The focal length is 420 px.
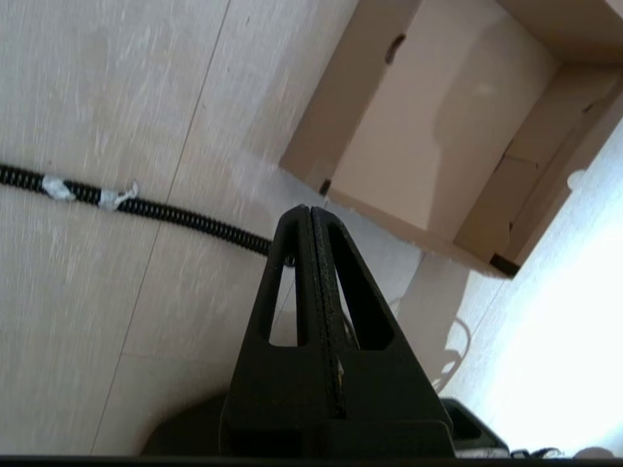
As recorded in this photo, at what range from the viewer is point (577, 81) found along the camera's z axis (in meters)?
0.597

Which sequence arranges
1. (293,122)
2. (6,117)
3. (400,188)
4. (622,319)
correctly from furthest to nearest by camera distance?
(622,319), (400,188), (293,122), (6,117)

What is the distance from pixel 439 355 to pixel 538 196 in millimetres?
354

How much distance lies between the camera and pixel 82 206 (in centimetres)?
47.0

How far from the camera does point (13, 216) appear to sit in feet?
1.462

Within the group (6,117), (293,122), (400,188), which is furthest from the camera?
(400,188)

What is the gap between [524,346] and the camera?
35.51 inches

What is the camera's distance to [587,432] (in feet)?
3.790

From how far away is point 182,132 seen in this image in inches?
18.98

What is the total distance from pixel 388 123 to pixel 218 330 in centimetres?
37.0

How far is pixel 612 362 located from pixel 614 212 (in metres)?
0.433

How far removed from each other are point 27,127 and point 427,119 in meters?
0.489

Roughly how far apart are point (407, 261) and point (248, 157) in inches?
12.48

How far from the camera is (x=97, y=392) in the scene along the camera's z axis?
1.854 feet

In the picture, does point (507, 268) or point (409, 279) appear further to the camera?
point (409, 279)

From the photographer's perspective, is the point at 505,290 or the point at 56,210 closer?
the point at 56,210

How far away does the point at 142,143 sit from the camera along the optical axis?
0.470 m

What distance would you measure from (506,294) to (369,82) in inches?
22.15

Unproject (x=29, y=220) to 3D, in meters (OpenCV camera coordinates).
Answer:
(-0.324, -0.015, 0.453)

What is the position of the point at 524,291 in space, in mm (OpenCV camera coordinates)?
(399, 110, 839)

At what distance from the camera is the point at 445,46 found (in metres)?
0.560

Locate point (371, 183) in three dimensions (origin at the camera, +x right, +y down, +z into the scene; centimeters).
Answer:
(7.9, -6.9, 59.6)

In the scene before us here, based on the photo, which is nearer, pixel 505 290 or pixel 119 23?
pixel 119 23
